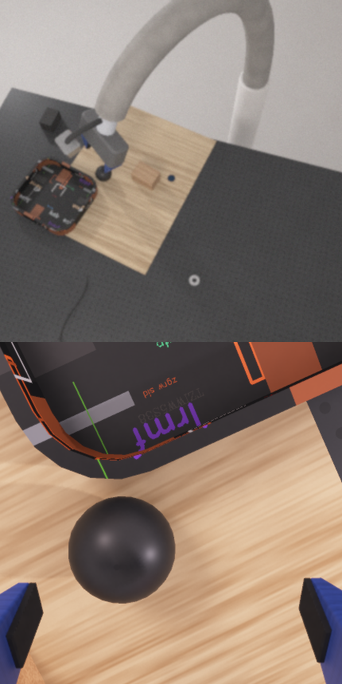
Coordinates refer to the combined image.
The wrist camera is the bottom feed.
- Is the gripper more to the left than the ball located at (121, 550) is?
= no
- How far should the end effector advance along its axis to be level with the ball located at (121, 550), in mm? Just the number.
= 25
